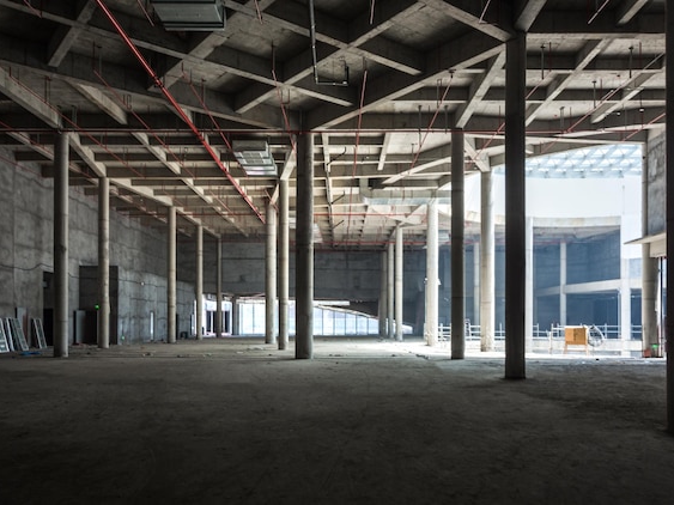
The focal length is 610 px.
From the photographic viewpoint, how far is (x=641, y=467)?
6499 mm

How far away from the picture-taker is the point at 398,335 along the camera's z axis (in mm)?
45249

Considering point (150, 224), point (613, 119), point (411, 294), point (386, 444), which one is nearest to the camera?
point (386, 444)

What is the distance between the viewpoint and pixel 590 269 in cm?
6111

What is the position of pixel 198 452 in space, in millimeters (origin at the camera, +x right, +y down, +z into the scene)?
(-1623, 2342, 7128)

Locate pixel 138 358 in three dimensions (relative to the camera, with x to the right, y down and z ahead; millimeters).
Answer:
(-7563, 4030, 23186)

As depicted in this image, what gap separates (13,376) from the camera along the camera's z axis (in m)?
16.0

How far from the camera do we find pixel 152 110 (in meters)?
23.3

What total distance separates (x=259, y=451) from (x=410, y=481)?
2023 millimetres

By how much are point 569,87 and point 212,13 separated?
1386cm

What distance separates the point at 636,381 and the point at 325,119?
44.4 feet

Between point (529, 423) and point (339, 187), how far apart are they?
26.9 metres

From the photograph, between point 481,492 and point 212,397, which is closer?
point 481,492

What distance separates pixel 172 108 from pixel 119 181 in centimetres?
1393

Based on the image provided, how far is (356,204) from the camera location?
3993cm

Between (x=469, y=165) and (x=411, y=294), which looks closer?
(x=469, y=165)

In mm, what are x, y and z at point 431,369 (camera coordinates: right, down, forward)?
(2753, 3400, 17865)

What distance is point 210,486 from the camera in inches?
229

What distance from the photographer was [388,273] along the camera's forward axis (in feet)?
185

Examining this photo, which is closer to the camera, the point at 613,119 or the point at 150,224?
the point at 613,119

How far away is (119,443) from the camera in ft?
25.2

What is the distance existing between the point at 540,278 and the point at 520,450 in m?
59.2

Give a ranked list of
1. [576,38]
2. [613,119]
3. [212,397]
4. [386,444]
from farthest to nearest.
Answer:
[613,119], [576,38], [212,397], [386,444]
